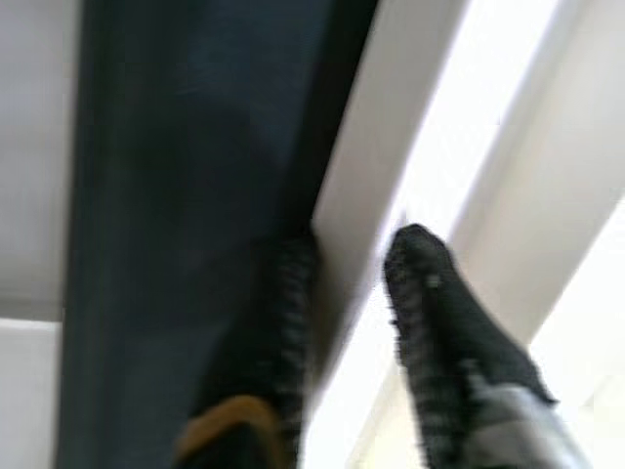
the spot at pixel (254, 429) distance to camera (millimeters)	62
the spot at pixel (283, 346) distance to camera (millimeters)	66
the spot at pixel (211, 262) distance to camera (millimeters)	108
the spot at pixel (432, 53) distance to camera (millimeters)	73
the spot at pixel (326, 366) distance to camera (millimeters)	97
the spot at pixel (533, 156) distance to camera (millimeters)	136
